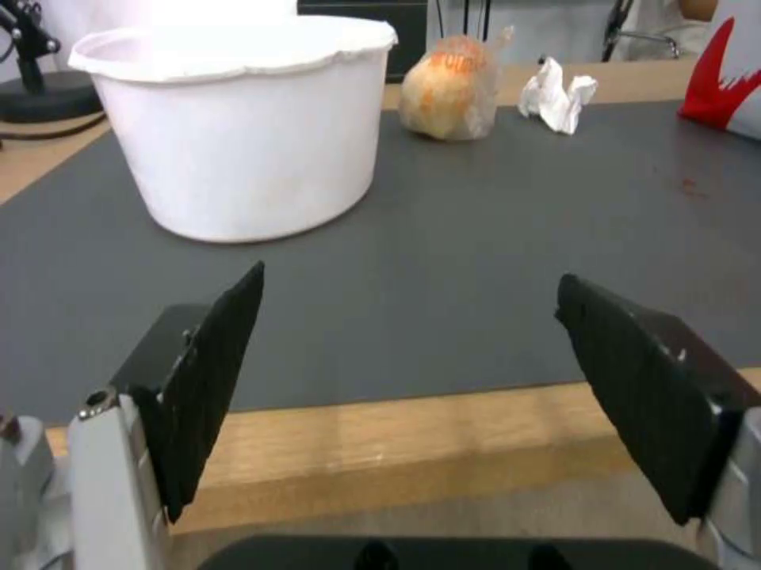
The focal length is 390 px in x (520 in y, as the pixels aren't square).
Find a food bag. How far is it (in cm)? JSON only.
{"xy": [448, 104], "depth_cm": 38.3}
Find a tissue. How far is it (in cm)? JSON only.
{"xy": [545, 100], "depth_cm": 44.3}
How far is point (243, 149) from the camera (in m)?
0.227
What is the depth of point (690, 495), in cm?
7.7
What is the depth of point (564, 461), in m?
0.163
